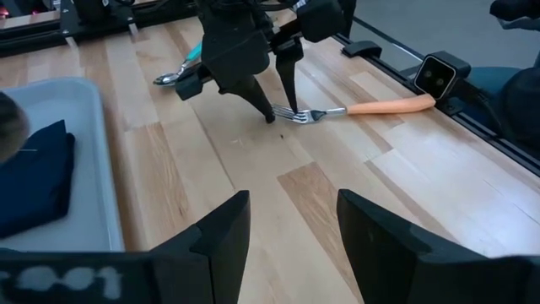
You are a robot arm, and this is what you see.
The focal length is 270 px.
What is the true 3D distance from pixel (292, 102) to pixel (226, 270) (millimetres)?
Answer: approx 274 mm
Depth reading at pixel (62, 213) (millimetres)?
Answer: I'd estimate 249 mm.
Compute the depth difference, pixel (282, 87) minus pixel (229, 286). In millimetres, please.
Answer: It's 316 mm farther away.
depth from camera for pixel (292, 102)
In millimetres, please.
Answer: 325 mm.
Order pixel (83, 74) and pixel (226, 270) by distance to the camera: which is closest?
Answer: Looks like pixel (226, 270).
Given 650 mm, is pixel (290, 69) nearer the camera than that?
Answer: yes
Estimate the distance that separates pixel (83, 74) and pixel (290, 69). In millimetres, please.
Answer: The distance is about 339 mm.
